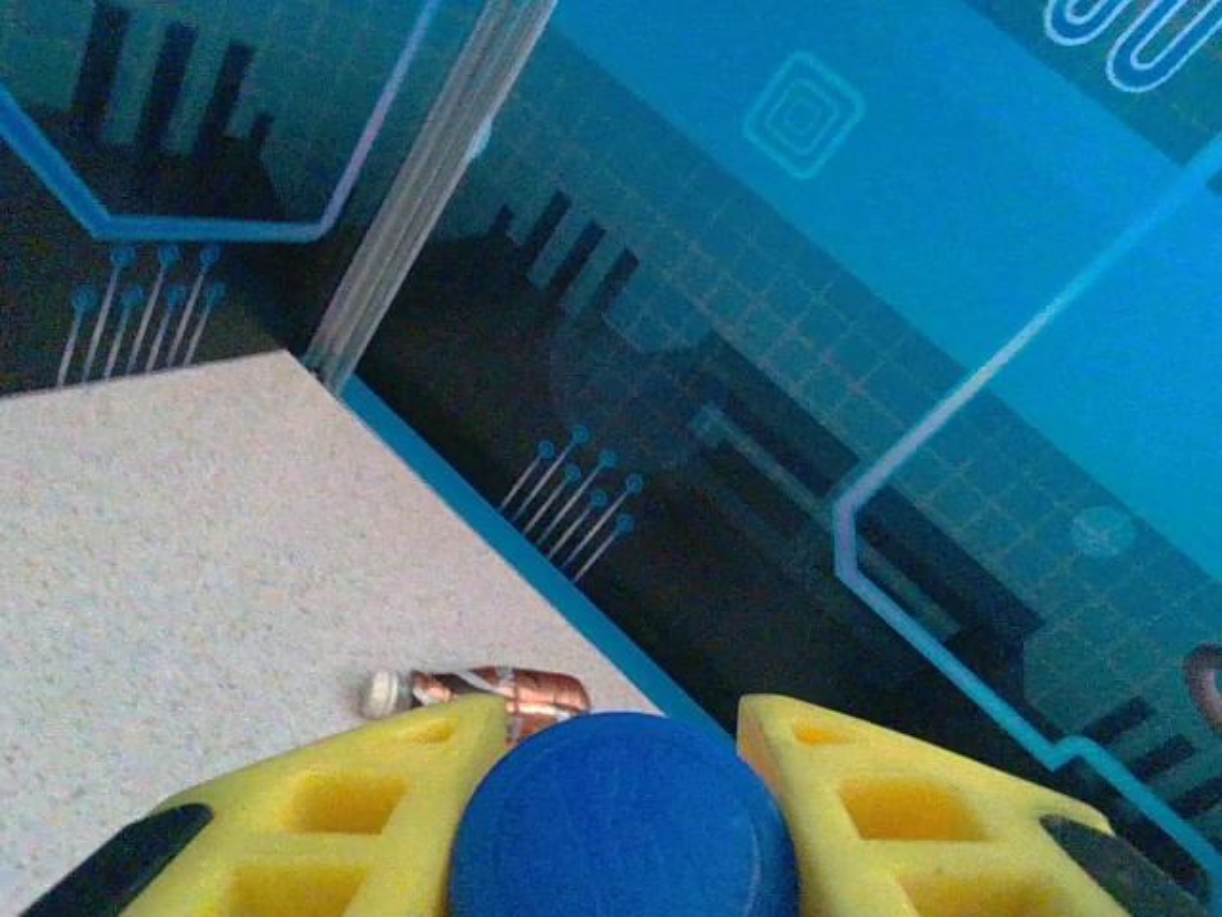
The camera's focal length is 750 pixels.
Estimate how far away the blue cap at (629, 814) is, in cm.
6.9
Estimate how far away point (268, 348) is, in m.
0.748
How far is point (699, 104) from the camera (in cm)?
61.7
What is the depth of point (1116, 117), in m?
0.511
